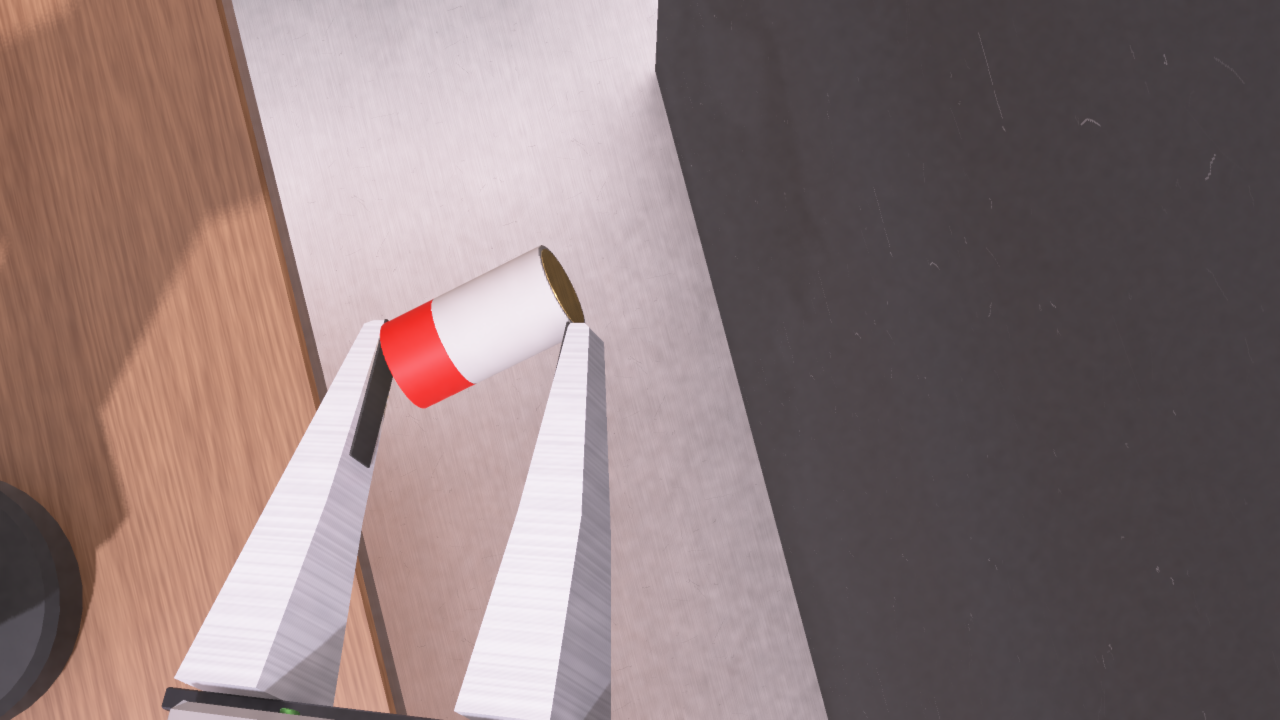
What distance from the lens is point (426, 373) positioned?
0.499 meters

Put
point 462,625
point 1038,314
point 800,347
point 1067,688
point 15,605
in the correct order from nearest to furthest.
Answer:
1. point 1038,314
2. point 1067,688
3. point 15,605
4. point 800,347
5. point 462,625

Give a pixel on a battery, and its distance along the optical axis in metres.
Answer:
(480,327), 0.494 metres

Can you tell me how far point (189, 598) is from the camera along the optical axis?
67.7 centimetres

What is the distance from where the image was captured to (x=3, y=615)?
642 millimetres

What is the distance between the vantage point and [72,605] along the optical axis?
66.1cm

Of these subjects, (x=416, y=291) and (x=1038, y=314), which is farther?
(x=416, y=291)

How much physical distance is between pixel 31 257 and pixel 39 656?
0.488ft

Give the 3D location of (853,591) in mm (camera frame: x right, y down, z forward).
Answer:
(132, 143, 1151)

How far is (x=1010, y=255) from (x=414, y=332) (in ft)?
0.554

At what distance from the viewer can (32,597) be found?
642 millimetres

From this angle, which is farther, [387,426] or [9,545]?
[387,426]

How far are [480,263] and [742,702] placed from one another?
44.5cm

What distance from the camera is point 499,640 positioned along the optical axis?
1.471 ft

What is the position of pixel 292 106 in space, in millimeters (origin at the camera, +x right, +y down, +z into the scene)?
(-309, -225, 1658)

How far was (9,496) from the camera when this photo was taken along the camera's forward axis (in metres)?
0.651

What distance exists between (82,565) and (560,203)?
1004mm

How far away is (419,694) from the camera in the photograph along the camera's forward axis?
160.9cm
